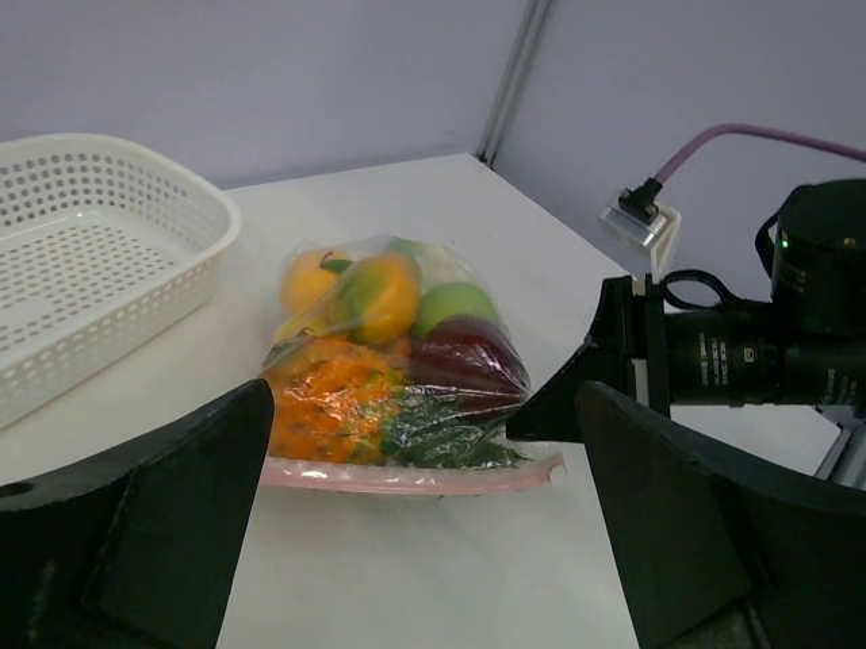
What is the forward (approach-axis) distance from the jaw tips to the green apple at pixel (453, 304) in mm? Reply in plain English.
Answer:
I'd say 203 millimetres.
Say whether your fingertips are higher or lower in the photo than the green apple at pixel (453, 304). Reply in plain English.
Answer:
In the photo, the fingertips appear lower than the green apple at pixel (453, 304).
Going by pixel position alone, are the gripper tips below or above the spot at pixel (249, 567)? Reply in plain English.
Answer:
In the 2D image, the gripper tips are above the spot at pixel (249, 567).
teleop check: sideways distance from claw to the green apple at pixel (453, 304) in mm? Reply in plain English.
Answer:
15 millimetres to the right, approximately.
